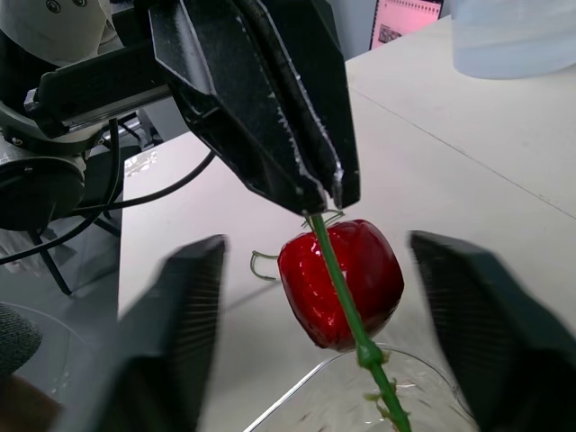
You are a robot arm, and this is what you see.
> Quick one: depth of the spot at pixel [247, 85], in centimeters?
6.6
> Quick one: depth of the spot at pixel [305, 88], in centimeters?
6.4
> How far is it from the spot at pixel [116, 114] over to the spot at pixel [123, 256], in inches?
13.4
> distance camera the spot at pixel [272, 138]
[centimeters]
6.4
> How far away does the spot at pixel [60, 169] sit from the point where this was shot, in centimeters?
22.0
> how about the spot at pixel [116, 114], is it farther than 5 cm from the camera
Yep.
